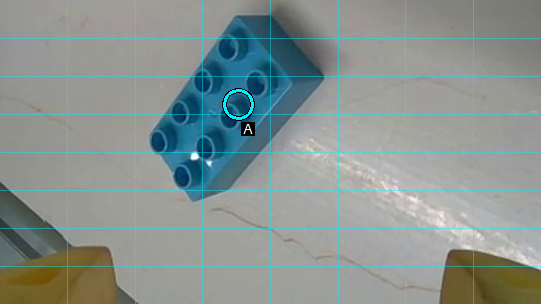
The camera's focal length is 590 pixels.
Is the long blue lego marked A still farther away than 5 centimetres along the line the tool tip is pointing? yes
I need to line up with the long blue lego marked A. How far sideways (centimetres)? 1.3 left
